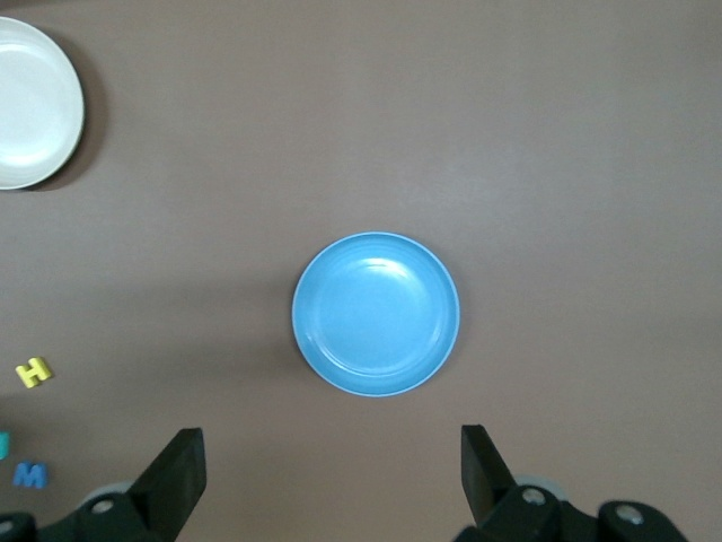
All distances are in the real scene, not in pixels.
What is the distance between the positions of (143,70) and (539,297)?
1.827 feet

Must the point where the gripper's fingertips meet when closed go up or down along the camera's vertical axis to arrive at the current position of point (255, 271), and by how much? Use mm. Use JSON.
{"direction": "up", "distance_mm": 61}

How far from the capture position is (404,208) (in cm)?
53.0

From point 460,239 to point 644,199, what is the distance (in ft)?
0.737

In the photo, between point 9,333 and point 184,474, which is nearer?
point 184,474

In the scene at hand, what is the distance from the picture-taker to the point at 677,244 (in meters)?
0.522

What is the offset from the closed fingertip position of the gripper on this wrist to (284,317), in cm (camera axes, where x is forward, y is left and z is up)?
(38.1, 8.7, 0.4)

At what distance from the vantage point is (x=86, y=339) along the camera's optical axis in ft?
1.824

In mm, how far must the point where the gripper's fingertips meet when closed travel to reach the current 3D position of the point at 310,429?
420

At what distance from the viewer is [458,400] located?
0.546 meters

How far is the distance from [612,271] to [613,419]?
18.6 centimetres

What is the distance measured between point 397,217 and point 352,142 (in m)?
0.105

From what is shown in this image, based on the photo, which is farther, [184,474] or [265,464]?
[265,464]

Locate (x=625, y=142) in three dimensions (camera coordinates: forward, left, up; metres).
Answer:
(0.515, -0.312, 0.155)

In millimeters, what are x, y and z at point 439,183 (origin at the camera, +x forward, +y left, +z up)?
(527, -92, 108)

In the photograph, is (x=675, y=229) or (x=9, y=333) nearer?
(x=675, y=229)

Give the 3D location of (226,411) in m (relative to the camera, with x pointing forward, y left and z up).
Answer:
(0.557, 0.176, -0.178)

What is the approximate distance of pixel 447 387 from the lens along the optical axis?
0.545 metres

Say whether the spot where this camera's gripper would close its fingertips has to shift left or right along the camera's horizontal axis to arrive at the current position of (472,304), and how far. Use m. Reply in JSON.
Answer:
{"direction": "right", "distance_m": 0.144}

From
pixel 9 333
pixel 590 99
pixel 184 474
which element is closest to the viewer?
pixel 184 474

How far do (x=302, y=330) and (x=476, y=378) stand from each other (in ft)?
0.733

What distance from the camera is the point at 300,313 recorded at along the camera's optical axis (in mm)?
526

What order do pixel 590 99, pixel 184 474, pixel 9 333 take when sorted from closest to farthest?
pixel 184 474 → pixel 590 99 → pixel 9 333

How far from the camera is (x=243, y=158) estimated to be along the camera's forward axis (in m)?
0.532

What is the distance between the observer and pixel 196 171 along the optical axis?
1.755ft

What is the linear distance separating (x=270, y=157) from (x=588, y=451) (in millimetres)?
540

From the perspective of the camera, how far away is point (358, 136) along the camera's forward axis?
1.725ft
